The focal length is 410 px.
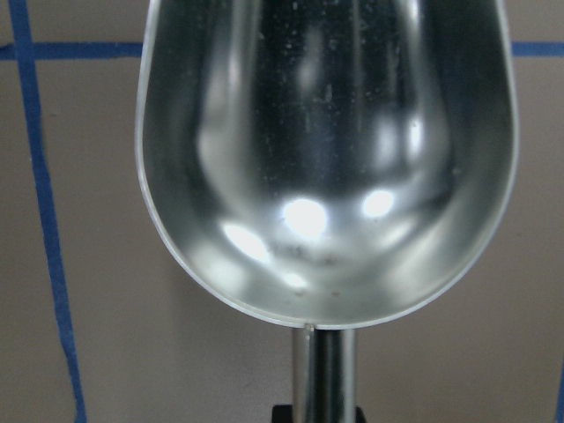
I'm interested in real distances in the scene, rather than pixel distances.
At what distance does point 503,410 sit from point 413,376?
99 millimetres

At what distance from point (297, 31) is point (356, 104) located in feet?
0.11

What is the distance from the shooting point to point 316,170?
0.479 ft

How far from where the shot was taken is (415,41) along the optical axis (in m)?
0.15

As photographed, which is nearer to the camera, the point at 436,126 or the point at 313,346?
the point at 313,346

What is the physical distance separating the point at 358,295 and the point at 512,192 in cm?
23.6

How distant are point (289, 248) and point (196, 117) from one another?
0.189ft

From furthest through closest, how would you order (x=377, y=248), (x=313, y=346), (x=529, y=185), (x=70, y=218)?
(x=529, y=185)
(x=70, y=218)
(x=377, y=248)
(x=313, y=346)

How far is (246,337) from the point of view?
0.994ft

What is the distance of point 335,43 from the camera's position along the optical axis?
144mm

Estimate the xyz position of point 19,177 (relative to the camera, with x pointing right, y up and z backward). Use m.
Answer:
(-0.165, 0.020, -0.255)

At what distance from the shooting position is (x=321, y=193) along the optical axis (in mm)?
146

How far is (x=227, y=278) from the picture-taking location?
13.6 centimetres

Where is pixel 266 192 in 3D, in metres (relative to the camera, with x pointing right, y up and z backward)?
(-0.006, 0.006, -0.146)

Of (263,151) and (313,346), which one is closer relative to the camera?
(313,346)

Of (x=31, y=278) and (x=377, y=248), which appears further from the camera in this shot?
(x=31, y=278)

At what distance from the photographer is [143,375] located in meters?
0.30

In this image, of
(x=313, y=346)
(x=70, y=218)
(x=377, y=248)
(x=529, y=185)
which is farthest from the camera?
(x=529, y=185)

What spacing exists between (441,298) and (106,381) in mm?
260

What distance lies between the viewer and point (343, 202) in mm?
146

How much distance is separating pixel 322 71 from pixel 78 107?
176mm

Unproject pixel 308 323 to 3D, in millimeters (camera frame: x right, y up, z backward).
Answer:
(8, -35, -125)

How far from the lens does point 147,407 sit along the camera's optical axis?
0.30m
